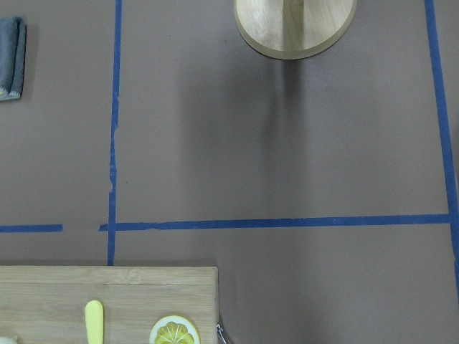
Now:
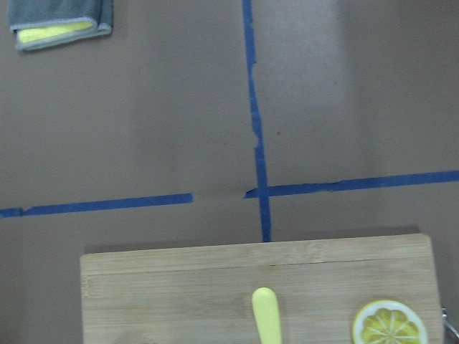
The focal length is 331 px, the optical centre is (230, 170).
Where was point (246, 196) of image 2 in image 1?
[99, 229]
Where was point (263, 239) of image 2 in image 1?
[107, 263]
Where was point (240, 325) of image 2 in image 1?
[78, 327]
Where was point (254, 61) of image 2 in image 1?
[117, 126]
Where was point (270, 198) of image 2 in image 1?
[116, 232]
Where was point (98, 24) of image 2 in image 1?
[9, 91]
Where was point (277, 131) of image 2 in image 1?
[126, 181]
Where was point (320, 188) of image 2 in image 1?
[151, 226]
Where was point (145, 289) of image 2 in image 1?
[17, 295]
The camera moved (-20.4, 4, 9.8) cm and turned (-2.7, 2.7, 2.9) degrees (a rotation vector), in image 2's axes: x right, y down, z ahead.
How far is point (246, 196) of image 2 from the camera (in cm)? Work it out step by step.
Match in image 1: (99, 229)
Lens distortion: small
Without the rotation = (99, 229) rotated by (2.7, -2.7, -2.9) degrees = (85, 221)
Shift in x = 85 - 246 = -161 px
Pixels from centre = 85 - 230 = -145 px
Depth = (focal length * move right - pixels from centre * move ahead) / shift = (331 * (-20.4) - (-145) * 9.8) / (-161) = (-6752.4 - (-1421)) / (-161) = -5331.4 / (-161) = 33.1 cm
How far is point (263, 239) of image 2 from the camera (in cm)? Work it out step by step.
Match in image 1: (107, 263)
Lens distortion: small
Without the rotation = (107, 263) rotated by (2.7, -2.7, -2.9) degrees = (95, 254)
Shift in x = 95 - 263 = -168 px
Pixels from centre = 95 - 230 = -135 px
Depth = (focal length * move right - pixels from centre * move ahead) / shift = (331 * (-20.4) - (-135) * 9.8) / (-168) = (-6752.4 - (-1323)) / (-168) = -5429.4 / (-168) = 32.3 cm
